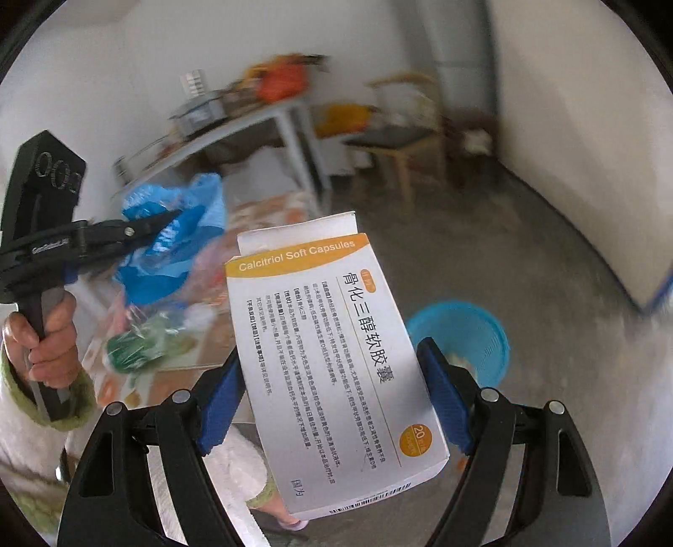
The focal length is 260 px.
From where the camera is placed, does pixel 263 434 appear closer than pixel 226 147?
Yes

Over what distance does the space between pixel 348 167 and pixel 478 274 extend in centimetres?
136.2

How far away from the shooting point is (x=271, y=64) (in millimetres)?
1277

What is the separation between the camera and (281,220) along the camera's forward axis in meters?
0.546

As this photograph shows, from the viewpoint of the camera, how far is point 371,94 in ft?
6.168

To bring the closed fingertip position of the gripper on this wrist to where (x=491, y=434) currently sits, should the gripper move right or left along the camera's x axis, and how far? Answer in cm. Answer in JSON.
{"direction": "right", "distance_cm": 4.1}

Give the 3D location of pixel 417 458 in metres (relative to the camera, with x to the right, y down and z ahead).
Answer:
(0.034, 0.073, 0.082)

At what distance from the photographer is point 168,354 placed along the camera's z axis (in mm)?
329

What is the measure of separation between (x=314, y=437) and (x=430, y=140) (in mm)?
1300

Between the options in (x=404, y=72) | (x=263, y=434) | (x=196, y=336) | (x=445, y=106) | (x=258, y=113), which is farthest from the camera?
(x=404, y=72)

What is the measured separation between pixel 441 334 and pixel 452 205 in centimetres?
92.6

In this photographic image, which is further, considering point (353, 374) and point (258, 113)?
point (258, 113)

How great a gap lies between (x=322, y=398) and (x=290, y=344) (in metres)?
0.025

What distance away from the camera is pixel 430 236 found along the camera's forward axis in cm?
114.1

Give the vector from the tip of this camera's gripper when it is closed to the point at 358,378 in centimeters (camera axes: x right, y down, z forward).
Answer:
(0.8, 0.2, -3.4)

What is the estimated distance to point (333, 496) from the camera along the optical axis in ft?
0.237

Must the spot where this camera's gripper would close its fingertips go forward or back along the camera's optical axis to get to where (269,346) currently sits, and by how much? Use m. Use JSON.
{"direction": "back", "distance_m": 0.029}

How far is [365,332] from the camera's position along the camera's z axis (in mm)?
104

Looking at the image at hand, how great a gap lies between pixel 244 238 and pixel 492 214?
1355mm

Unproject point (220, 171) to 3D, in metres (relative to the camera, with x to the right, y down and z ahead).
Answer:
(-0.815, -0.768, 1.631)

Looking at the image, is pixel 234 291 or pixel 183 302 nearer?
pixel 234 291

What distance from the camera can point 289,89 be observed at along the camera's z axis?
3.498 feet

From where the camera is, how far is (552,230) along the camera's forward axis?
91.2cm

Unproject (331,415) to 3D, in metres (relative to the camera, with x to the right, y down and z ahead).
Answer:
(-0.001, 0.052, 0.089)

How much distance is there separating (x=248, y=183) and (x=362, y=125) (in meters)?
1.009

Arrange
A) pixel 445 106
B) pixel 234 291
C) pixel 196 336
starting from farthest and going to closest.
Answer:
pixel 445 106, pixel 196 336, pixel 234 291

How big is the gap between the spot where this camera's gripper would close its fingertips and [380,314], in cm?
3.5
